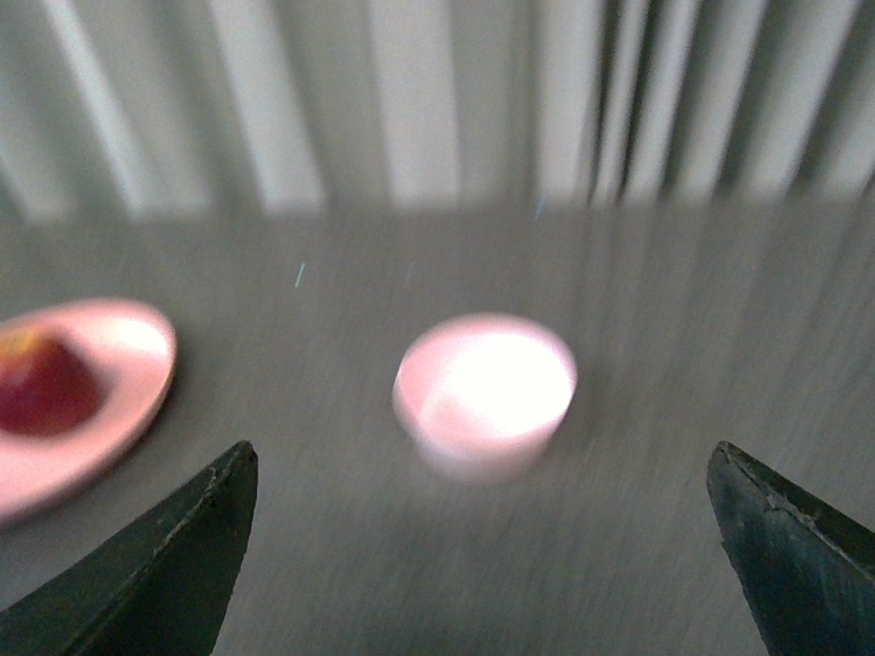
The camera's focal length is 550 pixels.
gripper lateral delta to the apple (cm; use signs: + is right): -28.3
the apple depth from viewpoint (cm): 38.1
